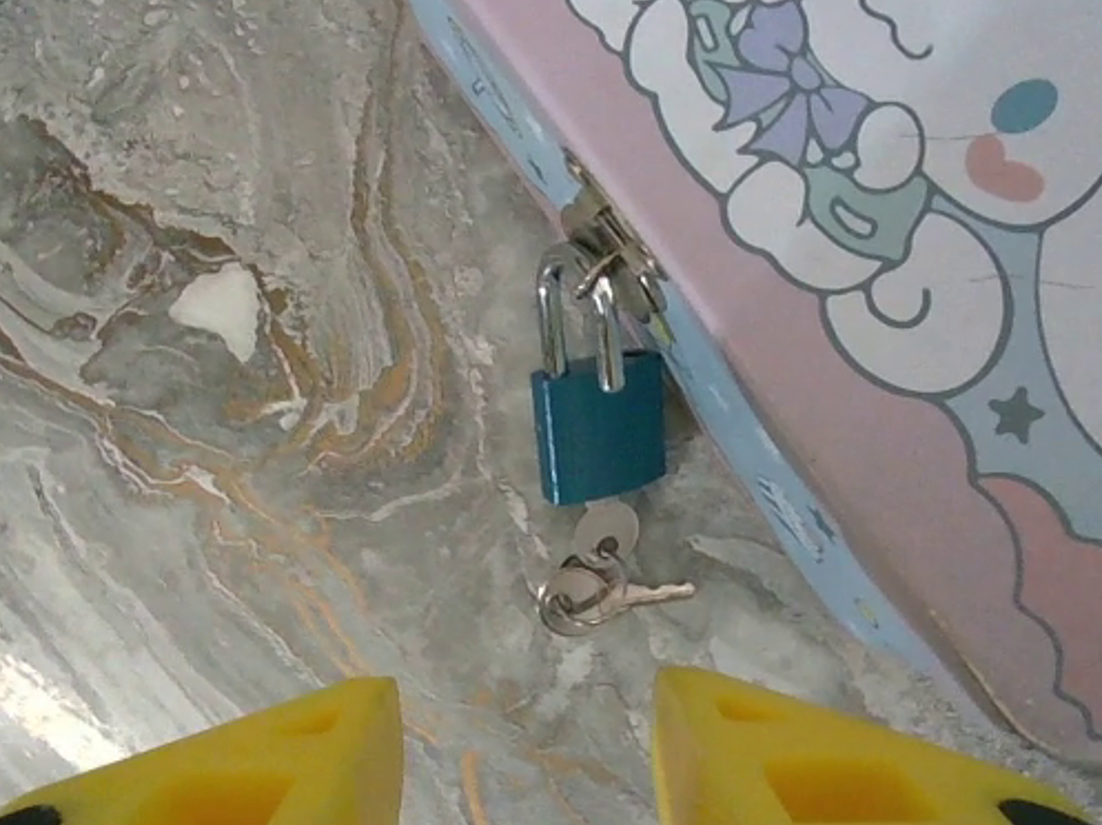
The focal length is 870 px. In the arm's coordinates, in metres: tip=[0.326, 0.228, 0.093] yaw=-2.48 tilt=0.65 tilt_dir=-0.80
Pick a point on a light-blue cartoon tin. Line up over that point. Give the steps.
Light-blue cartoon tin: pixel (914, 145)
Going straight down, the gripper lands at: (561, 642)
Offset right in the image ≈ 0.046 m
Offset up in the image ≈ 0.063 m
Image right, in the arm's axes = (cos(yaw), sin(yaw)) = (cos(-2.48), sin(-2.48)) = (-0.789, -0.614)
Image up, in the arm's axes = (-sin(yaw), cos(yaw)) = (0.614, -0.789)
Move = offset right × image right + offset up × image up = 0.046 × (-0.789, -0.614) + 0.063 × (0.614, -0.789) = (0.002, -0.078) m
New position = tip + move = (0.326, 0.228) + (0.002, -0.078) = (0.328, 0.150) m
Length of the move = √(0.002² + (-0.078)²) = 0.078 m
Lined up to begin with (within 0.02 m)? 0.078 ≥ 0.02, so no
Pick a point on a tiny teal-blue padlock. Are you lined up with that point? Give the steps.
Tiny teal-blue padlock: pixel (599, 424)
Going straight down, the gripper lands at: (561, 642)
Offset right in the image ≈ 0.009 m
Offset up in the image ≈ 0.040 m
Image right, in the arm's axes = (cos(yaw), sin(yaw)) = (cos(-2.48), sin(-2.48)) = (-0.789, -0.614)
Image up, in the arm's axes = (-sin(yaw), cos(yaw)) = (0.614, -0.789)
Move = offset right × image right + offset up × image up = 0.009 × (-0.789, -0.614) + 0.040 × (0.614, -0.789) = (0.017, -0.037) m
New position = tip + move = (0.326, 0.228) + (0.017, -0.037) = (0.343, 0.191) m
Length of the move = √(0.017² + (-0.037)²) = 0.041 m
Lined up (within 0.02 m)? 0.041 ≥ 0.02, so no
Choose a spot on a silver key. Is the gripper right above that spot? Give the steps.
Silver key: pixel (597, 535)
Going straight down, the gripper lands at: (561, 642)
Offset right in the image ≈ 0.007 m
Offset up in the image ≈ 0.021 m
Image right, in the arm's axes = (cos(yaw), sin(yaw)) = (cos(-2.48), sin(-2.48)) = (-0.789, -0.614)
Image up, in the arm's axes = (-sin(yaw), cos(yaw)) = (0.614, -0.789)
Move = offset right × image right + offset up × image up = 0.007 × (-0.789, -0.614) + 0.021 × (0.614, -0.789) = (0.007, -0.021) m
New position = tip + move = (0.326, 0.228) + (0.007, -0.021) = (0.333, 0.207) m
Length of the move = √(0.007² + (-0.021)²) = 0.022 m
Lined up (within 0.02 m)? 0.022 ≥ 0.02, so no
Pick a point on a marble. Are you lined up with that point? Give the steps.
Marble: pixel (216, 307)
Going straight down, the gripper lands at: (561, 642)
Offset right in the image ≈ -0.074 m
Offset up in the image ≈ 0.070 m
Image right, in the arm's axes = (cos(yaw), sin(yaw)) = (cos(-2.48), sin(-2.48)) = (-0.789, -0.614)
Image up, in the arm's axes = (-sin(yaw), cos(yaw)) = (0.614, -0.789)
Move = offset right × image right + offset up × image up = -0.074 × (-0.789, -0.614) + 0.070 × (0.614, -0.789) = (0.101, -0.010) m
New position = tip + move = (0.326, 0.228) + (0.101, -0.010) = (0.427, 0.218) m
Length of the move = √(0.101² + (-0.010)²) = 0.101 m
Lined up (within 0.02 m)? 0.101 ≥ 0.02, so no
